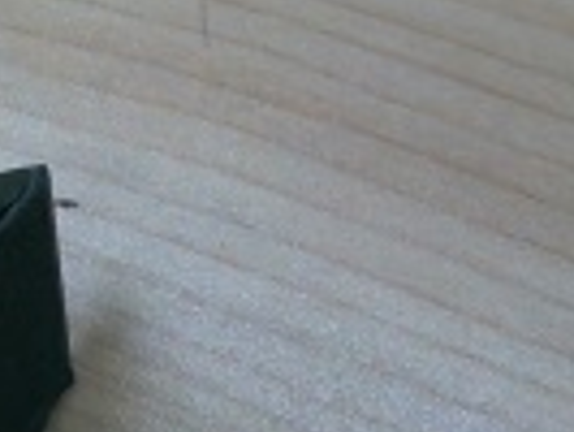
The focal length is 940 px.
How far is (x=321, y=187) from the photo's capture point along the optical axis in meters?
0.11

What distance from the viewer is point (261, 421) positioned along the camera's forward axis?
98 millimetres

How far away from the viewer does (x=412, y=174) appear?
0.11m

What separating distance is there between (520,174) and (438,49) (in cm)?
2.0

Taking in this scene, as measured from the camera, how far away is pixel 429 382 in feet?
0.32

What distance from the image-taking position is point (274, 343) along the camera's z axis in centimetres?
10.1

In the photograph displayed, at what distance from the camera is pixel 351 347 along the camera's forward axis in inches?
3.94

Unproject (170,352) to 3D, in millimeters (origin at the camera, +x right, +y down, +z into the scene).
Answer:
(-12, 14, 102)

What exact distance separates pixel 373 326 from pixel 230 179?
0.02 meters

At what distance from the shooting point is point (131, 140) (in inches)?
4.46

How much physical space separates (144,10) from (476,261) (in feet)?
0.17

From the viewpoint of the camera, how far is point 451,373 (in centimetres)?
9.8

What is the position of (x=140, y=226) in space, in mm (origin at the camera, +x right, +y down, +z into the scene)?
(-16, 1, 108)

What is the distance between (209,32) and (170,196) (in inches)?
0.91

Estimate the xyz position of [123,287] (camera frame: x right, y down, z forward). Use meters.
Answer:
(-0.017, 0.008, 0.106)

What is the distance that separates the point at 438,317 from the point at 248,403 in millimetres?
22

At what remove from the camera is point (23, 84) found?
0.12m

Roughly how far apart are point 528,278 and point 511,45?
31mm
